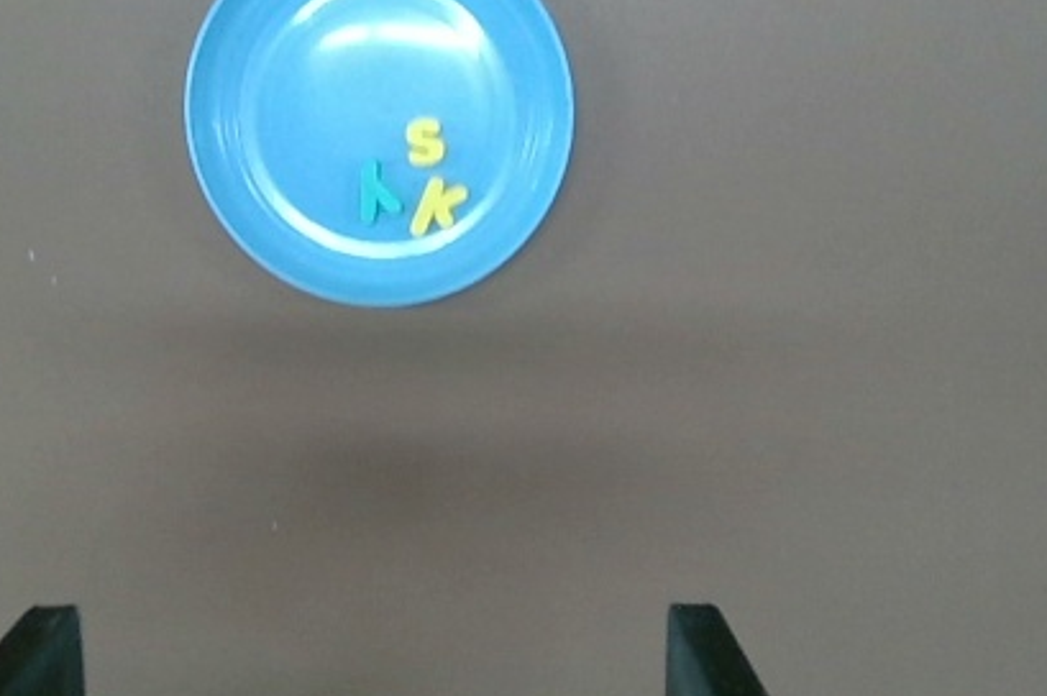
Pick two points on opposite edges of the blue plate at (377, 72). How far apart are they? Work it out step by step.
Physical size ≈ 19.6 cm
Edge pixels: (188, 110), (572, 110)
Size in the image = 572 - 188 = 384 px
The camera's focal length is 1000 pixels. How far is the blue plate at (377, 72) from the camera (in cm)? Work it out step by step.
Distance from the camera = focal length × physical size / size in the image = 1000 × 19.6 / 384 = 51.0 cm
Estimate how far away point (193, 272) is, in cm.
54.1
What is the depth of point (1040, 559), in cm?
55.4
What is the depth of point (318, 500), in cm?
55.8
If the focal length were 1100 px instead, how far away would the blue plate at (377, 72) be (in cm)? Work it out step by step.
Distance from the camera = focal length × physical size / size in the image = 1100 × 19.6 / 384 = 56.1 cm
